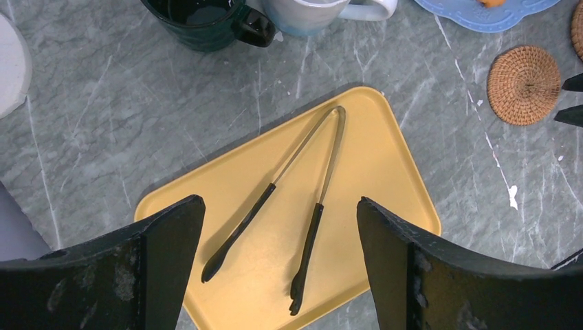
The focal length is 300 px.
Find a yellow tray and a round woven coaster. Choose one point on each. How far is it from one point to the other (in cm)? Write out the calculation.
Yellow tray: at (239, 302), depth ≈ 34.6 cm
Round woven coaster: at (525, 75), depth ≈ 36.5 cm
Offset across the image ≈ 44.5 cm
Depth offset = 36.5 − 34.6 = 1.9 cm
Distance = √(offset across the image² + depth offset²) = √(44.5² + 1.9²) = 44.5 cm
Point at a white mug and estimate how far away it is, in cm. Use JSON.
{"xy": [300, 16], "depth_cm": 26.7}
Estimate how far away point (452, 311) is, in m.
0.062
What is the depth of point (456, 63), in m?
0.356
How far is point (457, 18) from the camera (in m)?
0.334
